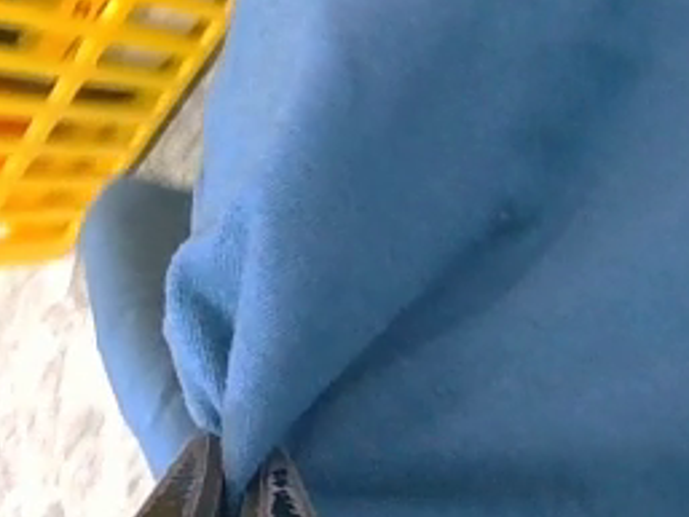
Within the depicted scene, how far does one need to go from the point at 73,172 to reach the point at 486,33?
0.18 m

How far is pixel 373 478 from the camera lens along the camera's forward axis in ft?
0.64

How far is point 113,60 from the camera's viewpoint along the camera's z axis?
0.33 m

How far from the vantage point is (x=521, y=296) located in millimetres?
223

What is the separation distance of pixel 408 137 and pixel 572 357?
0.192 ft

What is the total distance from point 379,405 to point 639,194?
0.08 meters

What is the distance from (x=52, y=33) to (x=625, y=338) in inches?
6.96

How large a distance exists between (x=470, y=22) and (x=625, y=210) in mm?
54

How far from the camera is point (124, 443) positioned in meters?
0.38

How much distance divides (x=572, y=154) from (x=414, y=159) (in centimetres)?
4.8

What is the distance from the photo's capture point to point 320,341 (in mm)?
172

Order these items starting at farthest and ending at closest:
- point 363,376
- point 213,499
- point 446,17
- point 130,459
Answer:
1. point 130,459
2. point 446,17
3. point 363,376
4. point 213,499

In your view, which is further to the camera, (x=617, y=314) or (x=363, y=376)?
(x=617, y=314)

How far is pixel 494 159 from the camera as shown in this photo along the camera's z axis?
0.23 m

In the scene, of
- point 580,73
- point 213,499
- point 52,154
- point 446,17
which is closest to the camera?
point 213,499

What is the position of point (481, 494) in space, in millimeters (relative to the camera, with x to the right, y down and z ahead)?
(27, 47, 209)

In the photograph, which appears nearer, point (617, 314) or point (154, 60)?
point (617, 314)

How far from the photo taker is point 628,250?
0.759 feet

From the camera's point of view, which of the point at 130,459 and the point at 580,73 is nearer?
the point at 580,73

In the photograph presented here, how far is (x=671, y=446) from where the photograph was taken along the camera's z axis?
22.4 centimetres

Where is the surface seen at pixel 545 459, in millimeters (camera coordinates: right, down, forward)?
(41, 41, 215)

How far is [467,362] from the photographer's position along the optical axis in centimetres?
21.3

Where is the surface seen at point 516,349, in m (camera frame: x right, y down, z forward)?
(0.035, 0.019, 0.218)
